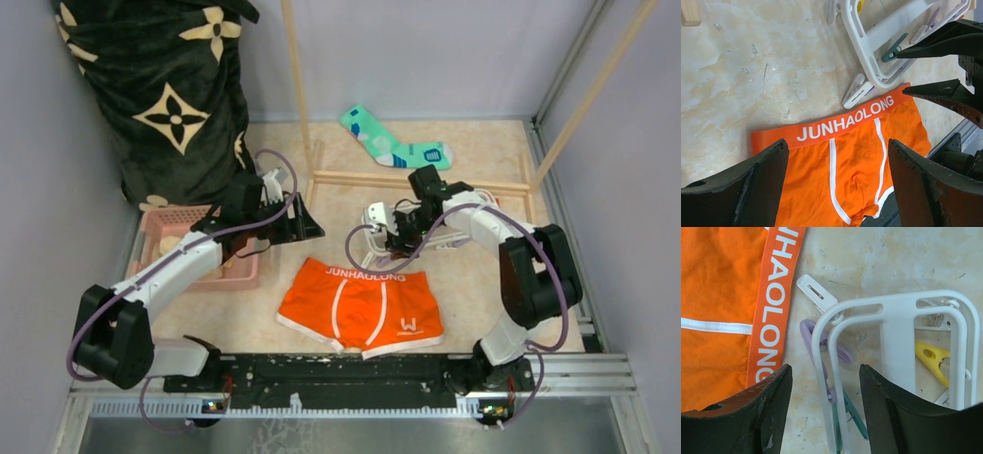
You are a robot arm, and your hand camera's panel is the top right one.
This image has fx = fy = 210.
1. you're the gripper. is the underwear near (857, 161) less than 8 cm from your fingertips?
nope
